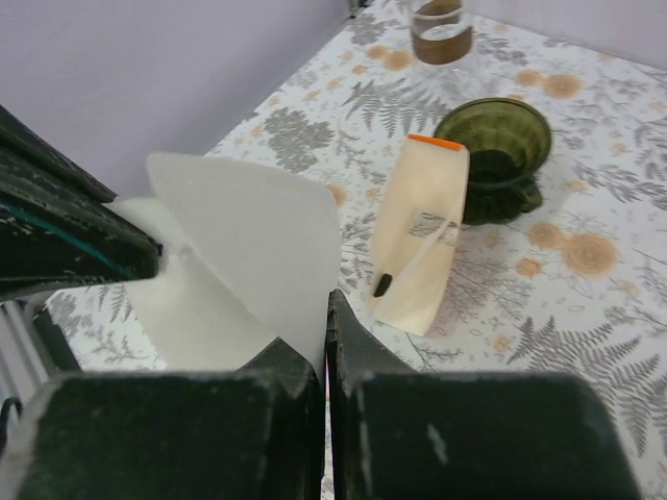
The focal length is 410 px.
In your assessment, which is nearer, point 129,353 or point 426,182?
point 426,182

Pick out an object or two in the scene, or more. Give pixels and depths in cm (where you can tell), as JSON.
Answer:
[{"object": "white paper coffee filter", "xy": [250, 250]}, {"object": "dark green dripper", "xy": [495, 146], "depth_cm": 42.1}]

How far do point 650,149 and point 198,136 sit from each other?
595 mm

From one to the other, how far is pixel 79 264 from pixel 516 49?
580 millimetres

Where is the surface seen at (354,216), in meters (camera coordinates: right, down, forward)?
(0.027, -0.041, 0.479)

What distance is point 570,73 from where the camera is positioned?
19.01 inches

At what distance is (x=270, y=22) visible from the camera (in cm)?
62.7

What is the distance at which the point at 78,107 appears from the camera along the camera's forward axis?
0.510 meters

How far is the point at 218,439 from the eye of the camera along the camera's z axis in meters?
0.031

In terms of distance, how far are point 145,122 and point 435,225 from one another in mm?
432

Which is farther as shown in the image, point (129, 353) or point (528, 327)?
point (129, 353)

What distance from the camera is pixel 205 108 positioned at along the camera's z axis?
2.079 feet

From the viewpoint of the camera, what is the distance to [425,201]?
16.71 inches

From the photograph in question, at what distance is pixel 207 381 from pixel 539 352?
0.387 metres

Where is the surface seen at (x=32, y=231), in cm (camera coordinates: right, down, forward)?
(-7.2, -0.5, 9.8)

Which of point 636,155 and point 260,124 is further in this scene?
point 260,124

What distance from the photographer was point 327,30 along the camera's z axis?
0.712 meters

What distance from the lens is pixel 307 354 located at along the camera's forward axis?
0.290 ft
